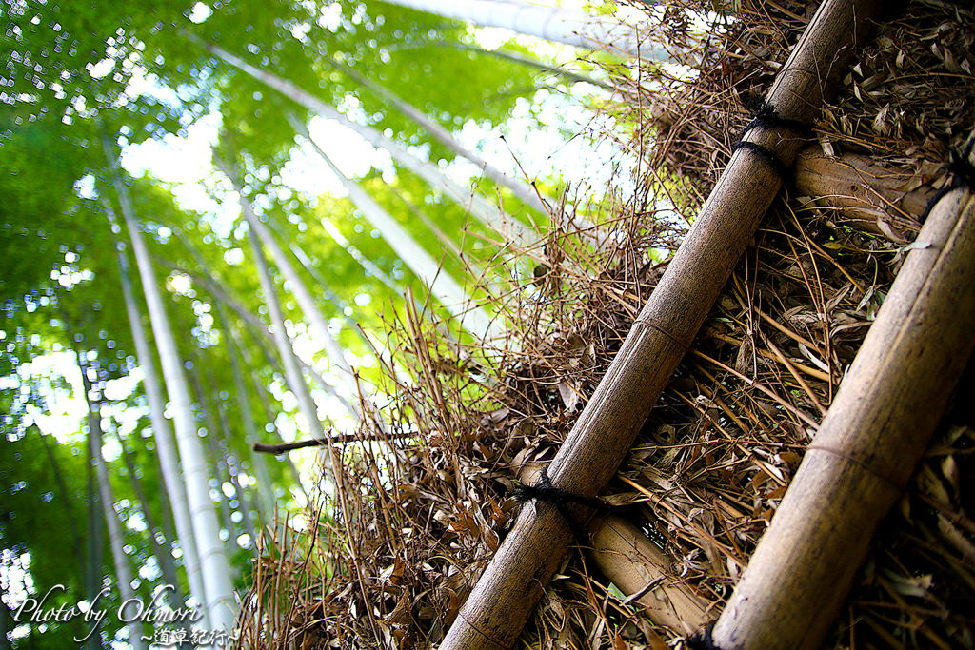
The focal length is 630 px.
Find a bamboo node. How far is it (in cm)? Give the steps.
Location: (859, 462)
Opposite edges: (810, 444), (905, 486)
Size in the image = sqrt((905 - 810)^2 + (486 - 444)^2) = 104 px
True size: about 6.5 cm
Depth = focal length * true size / size in the image = 630 * 6.5 / 104 = 39.4 cm
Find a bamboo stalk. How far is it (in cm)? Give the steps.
Location: (862, 190)
Opposite edges: (796, 166), (923, 211)
Size in the image = sqrt((923 - 796)^2 + (211 - 166)^2) = 135 px
True size: about 10.9 cm
Depth = focal length * true size / size in the image = 630 * 10.9 / 135 = 50.9 cm
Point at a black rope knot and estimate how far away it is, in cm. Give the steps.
Location: (558, 500)
Opposite edges: (518, 485), (604, 511)
Size in the image = sqrt((604 - 518)^2 + (511 - 485)^2) = 90 px
True size: about 7.1 cm
Depth = focal length * true size / size in the image = 630 * 7.1 / 90 = 49.7 cm
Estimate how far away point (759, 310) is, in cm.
51.7
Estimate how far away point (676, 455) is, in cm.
51.1
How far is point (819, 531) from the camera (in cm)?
38.5
